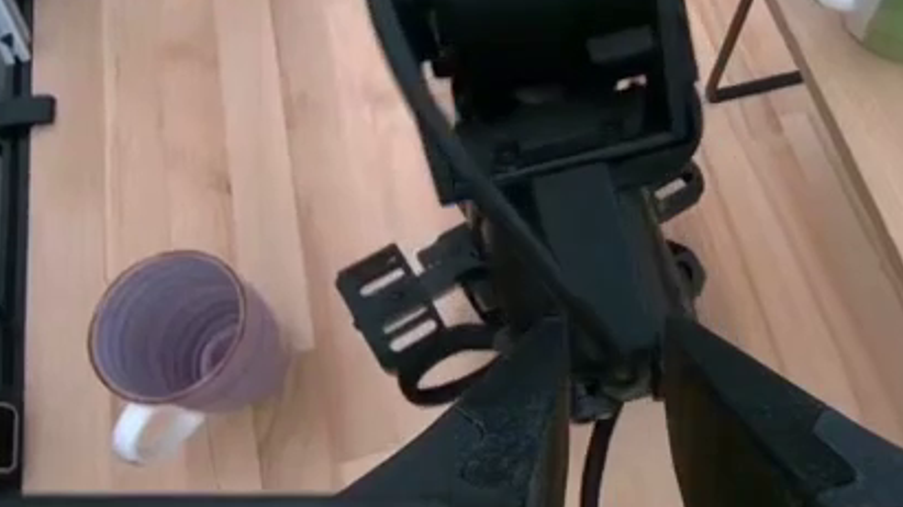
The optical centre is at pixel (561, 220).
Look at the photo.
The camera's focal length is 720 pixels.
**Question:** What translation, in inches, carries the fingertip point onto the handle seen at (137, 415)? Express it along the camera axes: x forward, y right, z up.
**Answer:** (10.6, -9.2, -3.4)

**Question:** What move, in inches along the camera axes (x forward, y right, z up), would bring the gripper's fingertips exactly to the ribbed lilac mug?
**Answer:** (13.8, -9.7, -2.5)

